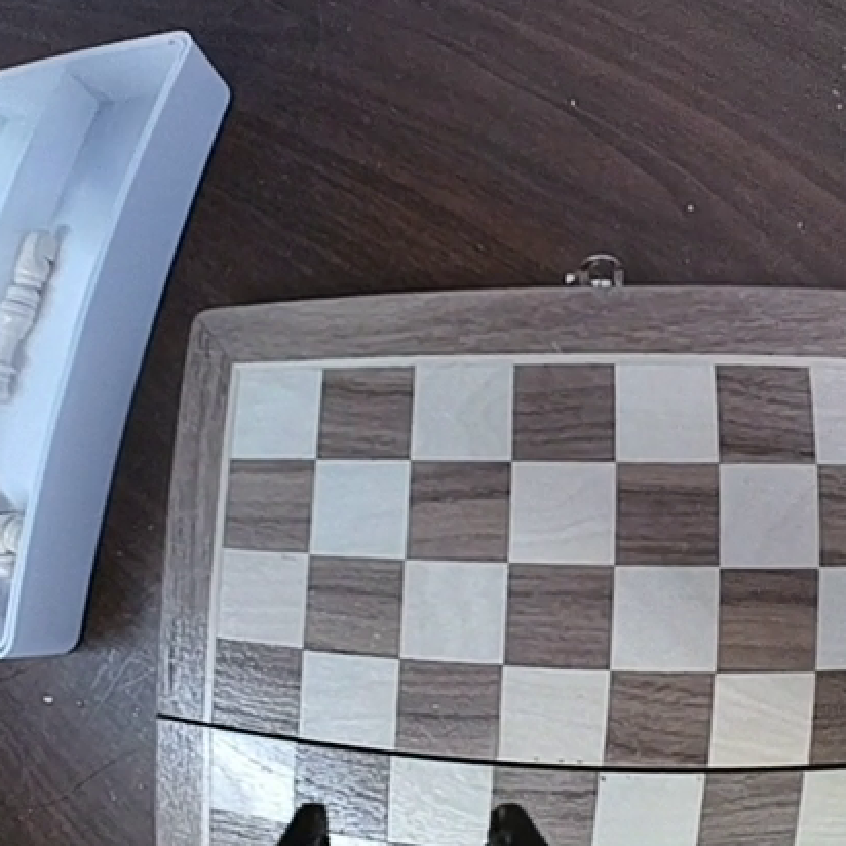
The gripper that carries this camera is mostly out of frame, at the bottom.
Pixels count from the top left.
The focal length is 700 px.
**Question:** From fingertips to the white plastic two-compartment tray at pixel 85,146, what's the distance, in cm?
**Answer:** 34.4 centimeters

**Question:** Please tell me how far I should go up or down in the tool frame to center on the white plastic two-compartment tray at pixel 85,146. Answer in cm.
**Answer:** up 11.2 centimeters

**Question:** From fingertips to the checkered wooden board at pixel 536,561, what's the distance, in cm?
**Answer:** 11.3 centimeters

